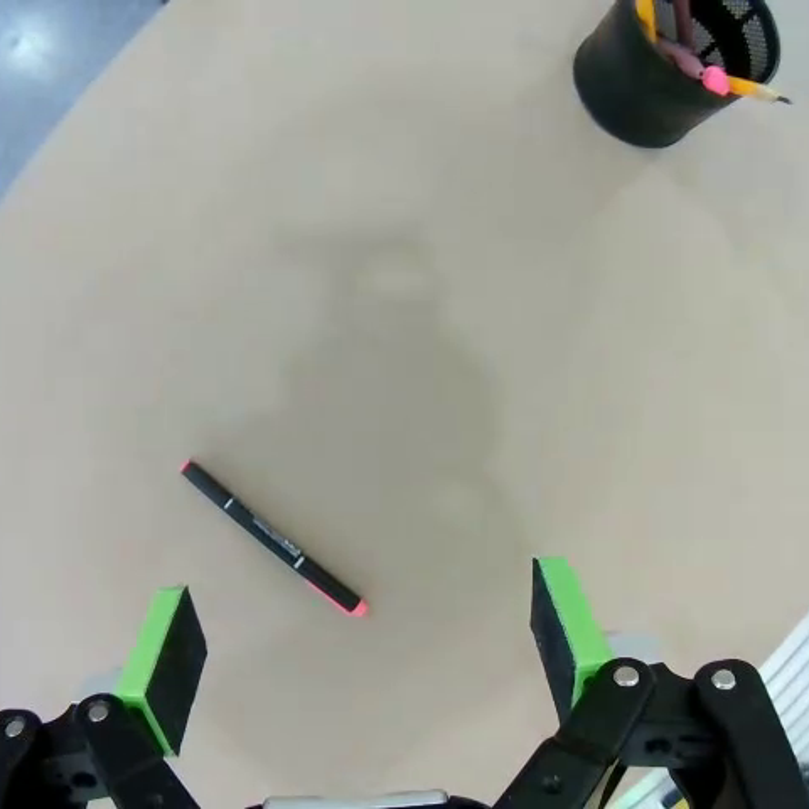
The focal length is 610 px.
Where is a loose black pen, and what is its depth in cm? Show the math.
Pixel: (272, 540)
Edge pixels: (182, 466), (362, 613)
Apparent size = √((362 - 182)² + (613 - 466)²) = 232 px
Actual size ≈ 13.6 cm
Depth = focal length · actual size / apparent size = 610 · 13.6 / 232 = 35.8 cm
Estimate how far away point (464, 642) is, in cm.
35.6
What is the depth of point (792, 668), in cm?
48.7
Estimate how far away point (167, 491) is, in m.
0.352
